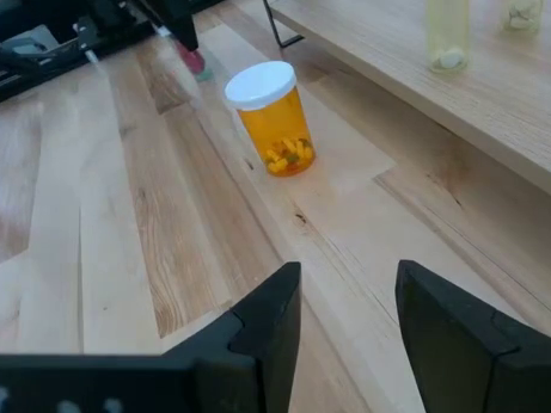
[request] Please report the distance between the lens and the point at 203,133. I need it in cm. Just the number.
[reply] 36
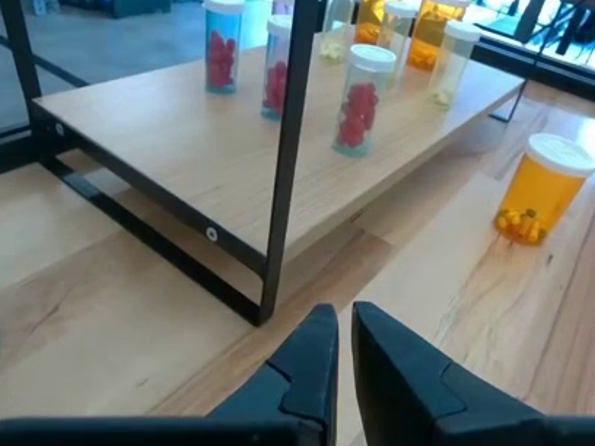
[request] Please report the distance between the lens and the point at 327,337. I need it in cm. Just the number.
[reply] 8
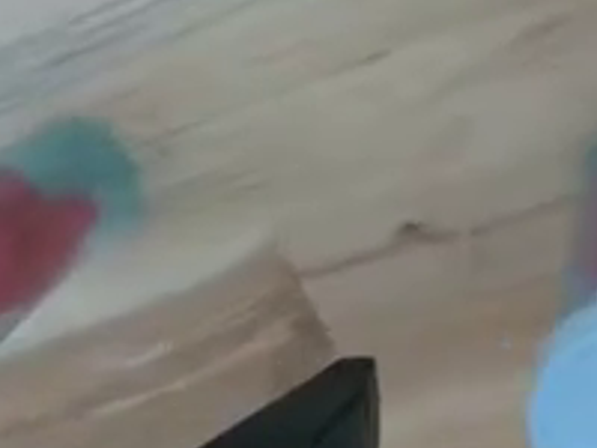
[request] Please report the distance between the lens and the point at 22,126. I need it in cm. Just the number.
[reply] 18
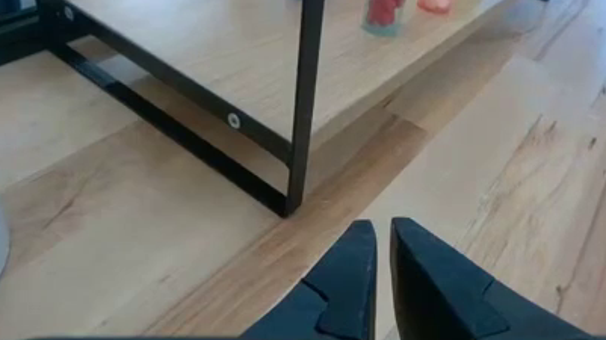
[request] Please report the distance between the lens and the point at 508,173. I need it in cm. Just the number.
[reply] 27
